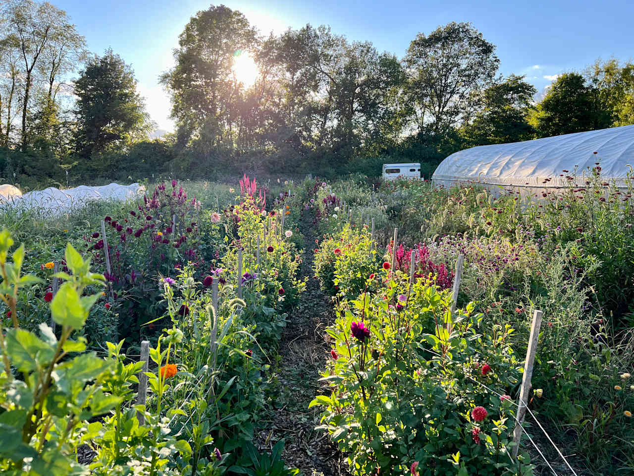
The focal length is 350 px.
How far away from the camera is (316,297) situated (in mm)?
4844

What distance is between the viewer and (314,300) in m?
4.72

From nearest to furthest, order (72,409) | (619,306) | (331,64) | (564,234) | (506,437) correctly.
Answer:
(72,409) → (506,437) → (619,306) → (564,234) → (331,64)

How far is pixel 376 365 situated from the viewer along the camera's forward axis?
1.88 m

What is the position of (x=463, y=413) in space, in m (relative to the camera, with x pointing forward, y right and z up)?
(1.72, 0.72, -0.86)

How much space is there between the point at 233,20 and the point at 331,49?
658 centimetres

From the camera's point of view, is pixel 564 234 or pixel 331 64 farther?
pixel 331 64

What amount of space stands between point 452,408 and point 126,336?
2.78m

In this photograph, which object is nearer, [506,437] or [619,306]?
[506,437]

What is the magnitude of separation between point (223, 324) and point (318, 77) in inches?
974

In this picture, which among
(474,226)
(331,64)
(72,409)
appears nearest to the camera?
(72,409)

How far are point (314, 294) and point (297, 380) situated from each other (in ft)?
6.92

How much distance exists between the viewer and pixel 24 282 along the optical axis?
47cm

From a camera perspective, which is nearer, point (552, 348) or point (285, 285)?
point (552, 348)

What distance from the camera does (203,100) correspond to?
851 inches

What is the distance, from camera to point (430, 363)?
2.16 metres

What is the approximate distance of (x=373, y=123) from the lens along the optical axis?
24.1 meters

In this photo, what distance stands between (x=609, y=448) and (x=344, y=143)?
22.6 m

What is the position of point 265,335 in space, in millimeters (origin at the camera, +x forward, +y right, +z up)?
(2932, -434, -817)

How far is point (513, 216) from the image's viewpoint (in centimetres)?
524

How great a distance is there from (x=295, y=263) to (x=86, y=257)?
222 cm

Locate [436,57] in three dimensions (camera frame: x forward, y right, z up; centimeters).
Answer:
(2448, 835, 1262)

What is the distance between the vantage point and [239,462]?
182cm
